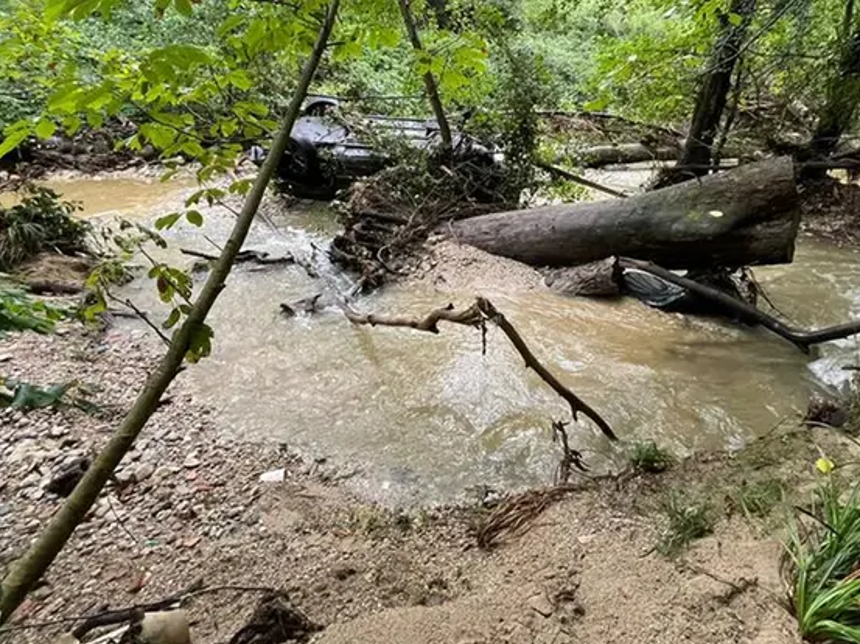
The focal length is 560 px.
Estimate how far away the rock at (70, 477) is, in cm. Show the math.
Edges: (84, 456), (55, 495)
Actual size: about 24.0 cm
Apparent size = sqrt((84 - 55)^2 + (495 - 456)^2) = 49 px
Depth = focal length * actual size / apparent size = 560 * 24.0 / 49 = 274.3 cm
